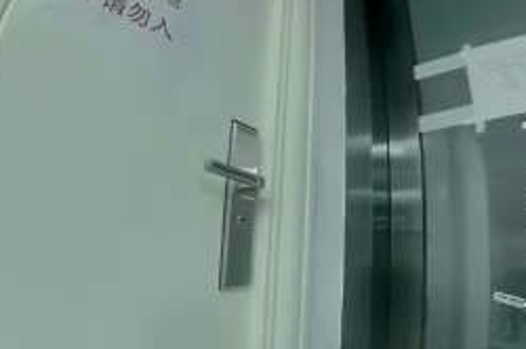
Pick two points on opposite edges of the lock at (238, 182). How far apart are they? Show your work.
Actual span ≈ 33.0 cm
Opposite edges: (234, 120), (245, 286)
Span in pixels = √((245 − 234)² + (286 − 120)²) = 166 px
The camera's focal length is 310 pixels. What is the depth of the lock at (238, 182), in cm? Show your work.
Depth = focal length × actual span / span in pixels = 310 × 33.0 / 166 = 61.6 cm
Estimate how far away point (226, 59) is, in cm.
61.3
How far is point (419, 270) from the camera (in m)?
0.815
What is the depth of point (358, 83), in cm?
90.3
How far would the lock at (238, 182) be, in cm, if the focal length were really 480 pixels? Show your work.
Depth = focal length × actual span / span in pixels = 480 × 33.0 / 166 = 95.4 cm
